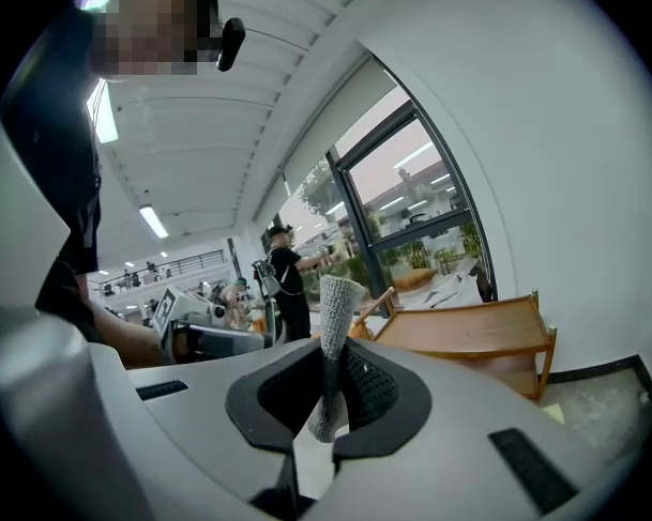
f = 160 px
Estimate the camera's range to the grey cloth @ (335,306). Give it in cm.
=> Around 9.3 centimeters
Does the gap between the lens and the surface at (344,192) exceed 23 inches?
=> Yes
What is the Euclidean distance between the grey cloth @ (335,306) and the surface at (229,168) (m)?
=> Around 2.823 meters
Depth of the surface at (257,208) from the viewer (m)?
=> Around 3.060 meters
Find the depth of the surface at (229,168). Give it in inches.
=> Around 80.7 inches
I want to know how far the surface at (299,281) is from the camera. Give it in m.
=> Around 1.604 meters
